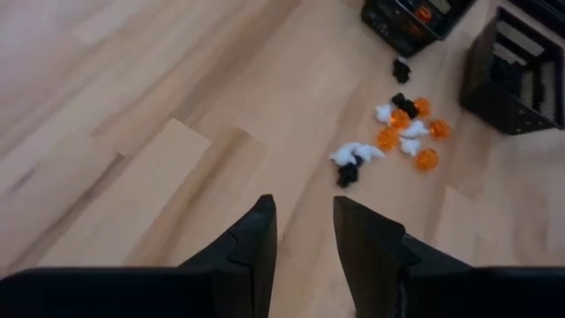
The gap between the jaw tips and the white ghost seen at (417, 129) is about 25.6 centimetres.
